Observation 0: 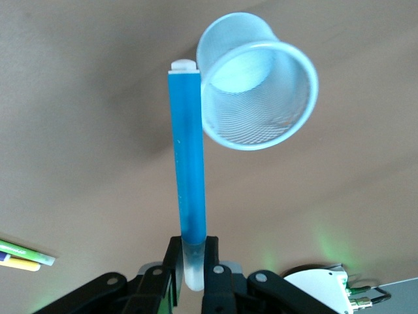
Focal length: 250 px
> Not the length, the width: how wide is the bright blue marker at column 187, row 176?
In reality, the bright blue marker at column 187, row 176 is 15 mm wide.
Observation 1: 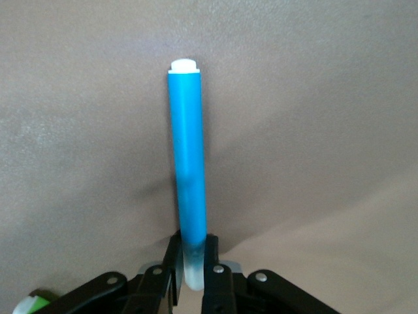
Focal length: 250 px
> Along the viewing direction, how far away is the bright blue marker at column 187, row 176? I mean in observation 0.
The range from the camera to the bright blue marker at column 187, row 176 is 132 mm.
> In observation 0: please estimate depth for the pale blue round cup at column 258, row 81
Looking through the camera, the pale blue round cup at column 258, row 81 is about 273 mm away.
